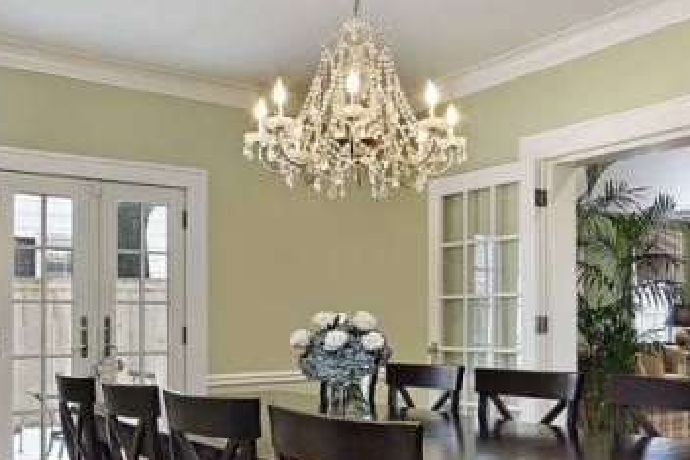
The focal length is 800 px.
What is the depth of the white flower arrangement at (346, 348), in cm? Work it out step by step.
Edges: (292, 348), (390, 348)
Physical size ≈ 33.9 cm
Size in pixels = 390 - 292 = 98 px
Distance = focal length · physical size / size in pixels = 800 · 33.9 / 98 = 276.7 cm
